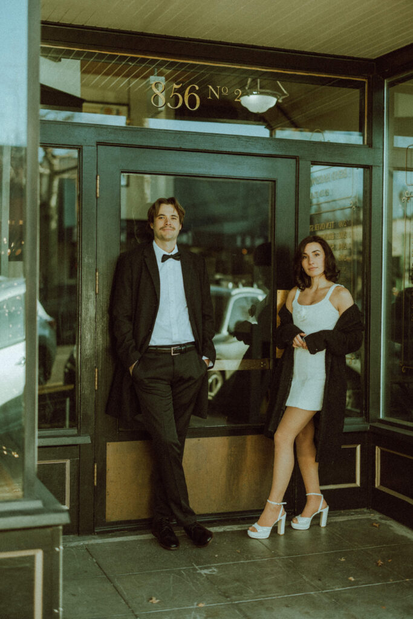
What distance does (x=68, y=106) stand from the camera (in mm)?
4406

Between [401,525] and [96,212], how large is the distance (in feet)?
9.54

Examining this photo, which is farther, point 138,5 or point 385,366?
point 385,366

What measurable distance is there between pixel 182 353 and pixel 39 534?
6.35ft

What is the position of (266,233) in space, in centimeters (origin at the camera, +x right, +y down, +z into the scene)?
(42, -53, 489)

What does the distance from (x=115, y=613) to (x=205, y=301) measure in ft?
6.40

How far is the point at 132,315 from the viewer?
14.3 ft

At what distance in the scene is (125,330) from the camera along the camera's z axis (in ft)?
14.0

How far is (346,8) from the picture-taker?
4.11 meters

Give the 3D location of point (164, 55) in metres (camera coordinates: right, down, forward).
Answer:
(-0.27, -1.67, 4.59)

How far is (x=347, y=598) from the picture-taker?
11.7ft

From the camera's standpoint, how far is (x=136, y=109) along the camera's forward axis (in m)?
4.53

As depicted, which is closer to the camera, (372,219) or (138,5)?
(138,5)

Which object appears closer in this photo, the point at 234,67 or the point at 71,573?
the point at 71,573

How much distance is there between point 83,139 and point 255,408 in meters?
2.16

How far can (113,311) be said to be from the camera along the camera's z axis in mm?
4328

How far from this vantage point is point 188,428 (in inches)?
185

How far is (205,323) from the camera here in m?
4.48

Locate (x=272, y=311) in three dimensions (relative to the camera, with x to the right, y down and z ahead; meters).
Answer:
(0.46, 0.01, 4.88)

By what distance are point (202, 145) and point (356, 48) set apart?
1271 millimetres

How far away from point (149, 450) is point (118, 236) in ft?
4.66
